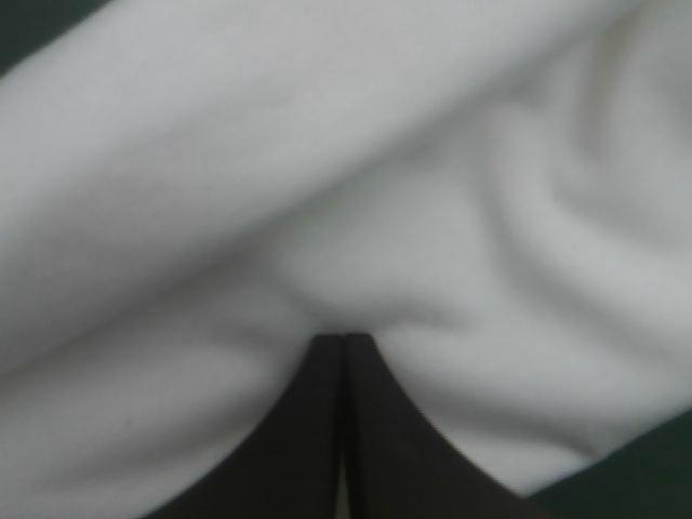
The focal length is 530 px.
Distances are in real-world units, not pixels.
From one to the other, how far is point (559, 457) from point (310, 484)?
90 mm

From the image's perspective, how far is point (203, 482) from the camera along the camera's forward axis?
66 mm

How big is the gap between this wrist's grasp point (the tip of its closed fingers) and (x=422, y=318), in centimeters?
2.1

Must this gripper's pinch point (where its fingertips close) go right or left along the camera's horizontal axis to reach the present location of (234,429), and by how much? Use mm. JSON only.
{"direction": "left", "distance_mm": 25}

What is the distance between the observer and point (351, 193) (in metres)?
0.12

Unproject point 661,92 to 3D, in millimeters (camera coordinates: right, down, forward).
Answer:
(71, -31, 120)

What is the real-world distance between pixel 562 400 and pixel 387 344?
0.04 m

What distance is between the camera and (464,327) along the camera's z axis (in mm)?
122

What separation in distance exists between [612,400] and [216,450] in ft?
0.30

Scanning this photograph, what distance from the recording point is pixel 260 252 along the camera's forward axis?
113 millimetres

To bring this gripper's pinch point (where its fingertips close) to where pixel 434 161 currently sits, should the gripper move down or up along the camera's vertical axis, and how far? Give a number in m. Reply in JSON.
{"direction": "up", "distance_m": 0.047}

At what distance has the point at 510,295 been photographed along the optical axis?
123 mm

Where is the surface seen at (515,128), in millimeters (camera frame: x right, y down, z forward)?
(38, -23, 117)

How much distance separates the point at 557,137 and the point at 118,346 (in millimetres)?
105

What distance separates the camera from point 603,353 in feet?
0.41

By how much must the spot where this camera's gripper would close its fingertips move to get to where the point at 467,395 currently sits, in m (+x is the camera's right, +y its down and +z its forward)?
(0.027, 0.006, 0.003)

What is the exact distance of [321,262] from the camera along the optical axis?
11.6 cm

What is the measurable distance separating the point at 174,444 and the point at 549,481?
3.50 inches

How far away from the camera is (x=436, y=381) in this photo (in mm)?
122

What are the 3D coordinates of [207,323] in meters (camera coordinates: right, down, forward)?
(-0.029, 0.020, 0.115)

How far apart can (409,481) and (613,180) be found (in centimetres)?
8.7

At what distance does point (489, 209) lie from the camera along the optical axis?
0.390 feet
